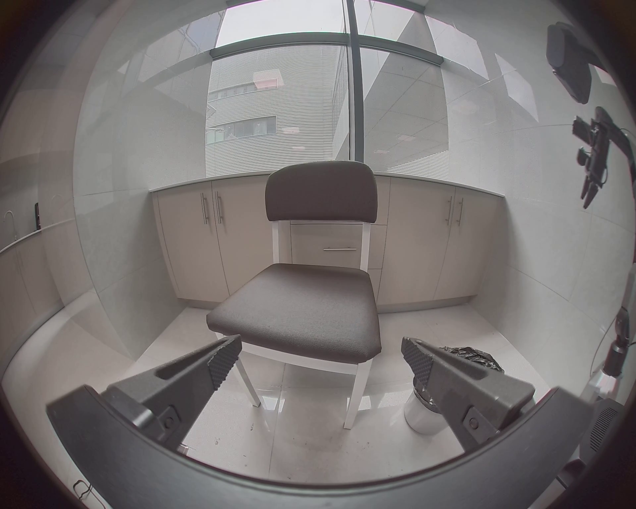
Query: please estimate depth for pixel column 306, row 378
(in millimeters)
Result: 611 mm
Query: Would you say pixel column 247, row 222 is behind pixel column 206, row 137, depth-wise, from the camera's view? Return a boolean.
Result: false
Query: If you stretched a string from pixel column 247, row 222 straight to pixel column 177, row 135, how long would it be (millimeters)?
Result: 867 mm
Query: How far from the camera would you say pixel column 384, row 130 is (millimeters)?
Result: 1039 mm
Query: distance camera pixel column 223, row 400
(in millimeters)
Result: 474 mm
Query: How far apart, point to point, are pixel column 384, row 130 and pixel column 223, row 400 (millimeters)?
Result: 1782 mm
Query: Which has more distance from the camera: pixel column 289, row 197 or pixel column 177, row 135?
Result: pixel column 177, row 135
